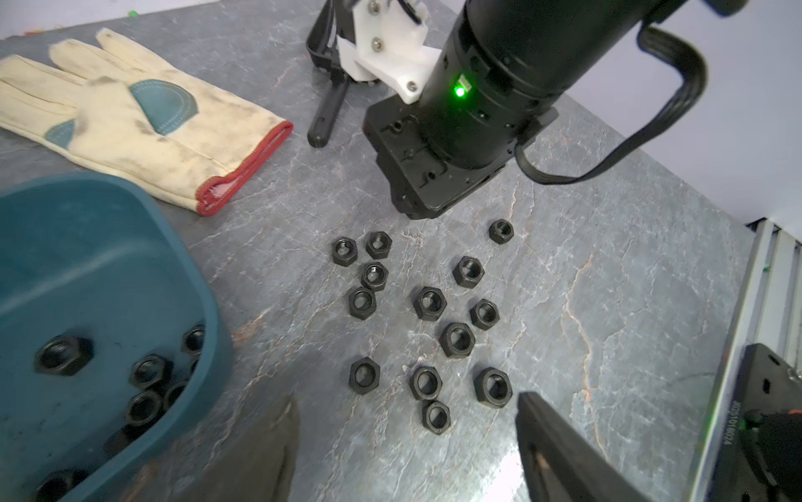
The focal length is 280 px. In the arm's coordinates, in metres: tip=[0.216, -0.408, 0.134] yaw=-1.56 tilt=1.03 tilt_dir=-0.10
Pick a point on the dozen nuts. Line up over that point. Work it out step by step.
Dozen nuts: at (430, 303)
Where the gripper would land: (373, 419)
Error right in the picture ≈ 0.044 m
Error up in the picture ≈ 0.081 m
Picture right, in the arm's axes = (cos(yaw), sin(yaw)) = (cos(-1.56), sin(-1.56)) = (0.011, -1.000)
Picture up, in the arm's axes = (-sin(yaw), cos(yaw)) = (1.000, 0.011)
Move = error right × picture right + error up × picture up = 0.044 × (0.011, -1.000) + 0.081 × (1.000, 0.011) = (0.081, -0.043) m
Target = tip + move = (0.216, -0.408) + (0.081, -0.043) = (0.297, -0.451) m
Distance to move = √(0.081² + (-0.043)²) = 0.092 m
Already lined up (within 0.02 m)? 0.092 ≥ 0.02, so no
